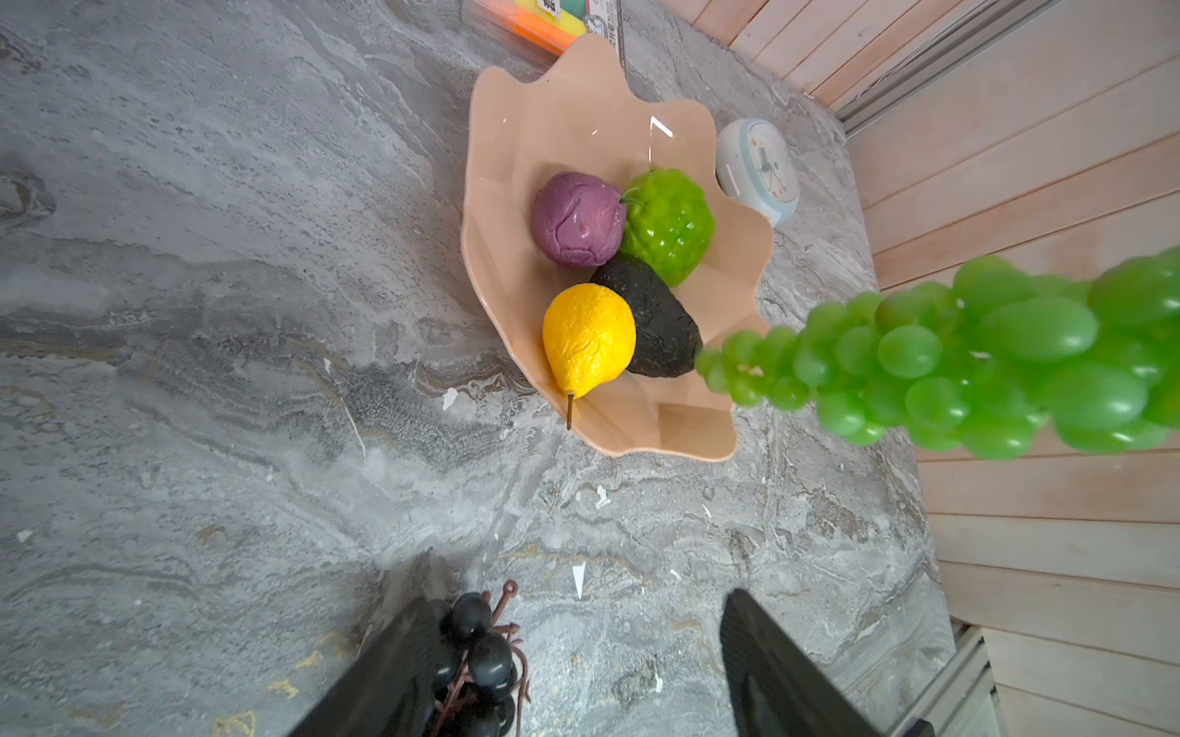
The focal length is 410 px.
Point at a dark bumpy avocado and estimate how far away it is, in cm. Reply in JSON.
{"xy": [665, 328], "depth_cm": 25.9}
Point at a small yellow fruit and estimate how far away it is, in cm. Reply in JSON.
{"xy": [587, 328], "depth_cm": 20.9}
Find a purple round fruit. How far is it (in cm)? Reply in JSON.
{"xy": [579, 213], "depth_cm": 23.7}
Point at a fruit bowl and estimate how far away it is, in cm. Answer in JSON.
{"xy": [571, 121], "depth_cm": 27.2}
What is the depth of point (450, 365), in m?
0.240
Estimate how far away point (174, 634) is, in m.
0.163
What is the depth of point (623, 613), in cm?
27.3
